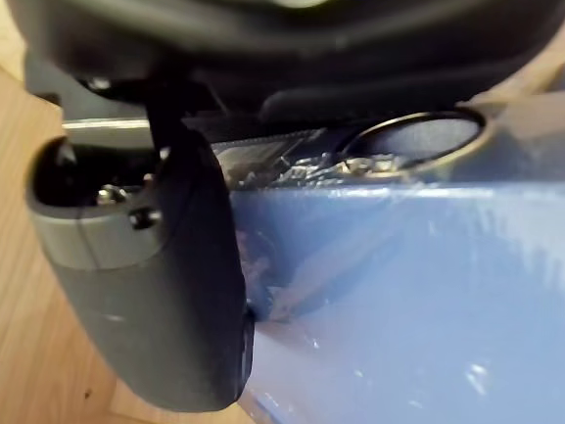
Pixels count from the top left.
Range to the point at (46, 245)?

5.3 centimetres

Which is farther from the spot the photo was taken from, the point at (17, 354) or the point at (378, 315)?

The point at (17, 354)

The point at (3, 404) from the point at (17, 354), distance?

4.6 centimetres

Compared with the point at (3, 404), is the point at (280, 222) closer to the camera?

Yes

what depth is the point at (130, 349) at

6.5 centimetres

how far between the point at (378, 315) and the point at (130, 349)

5.7 centimetres

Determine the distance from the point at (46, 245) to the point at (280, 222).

4.9 centimetres

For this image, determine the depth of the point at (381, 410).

8.7 centimetres

